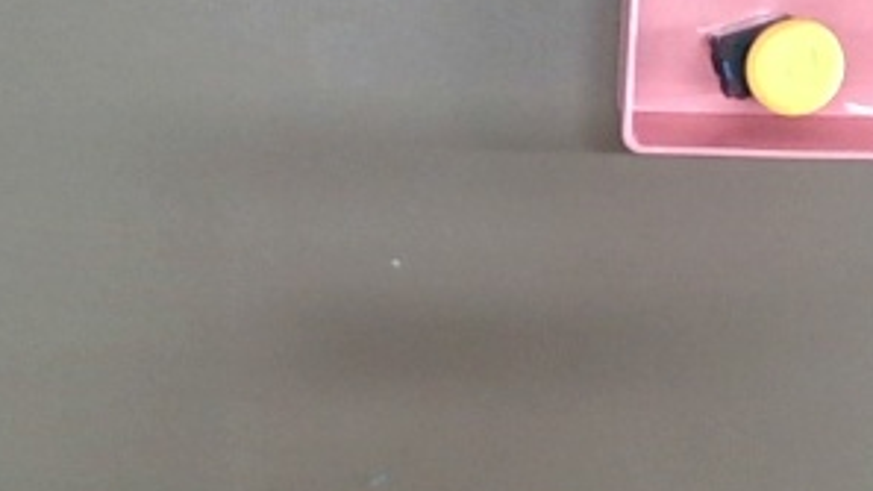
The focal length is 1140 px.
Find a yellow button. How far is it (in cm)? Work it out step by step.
Position in the image: (795, 66)
Opposite edges: (748, 67), (845, 67)
Size in pixels = 845 − 748 = 97 px
Actual size ≈ 3.9 cm
Depth = focal length × actual size / size in pixels = 1140 × 3.9 / 97 = 45.8 cm
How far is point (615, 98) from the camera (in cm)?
54.4
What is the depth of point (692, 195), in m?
0.553
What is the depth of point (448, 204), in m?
0.553
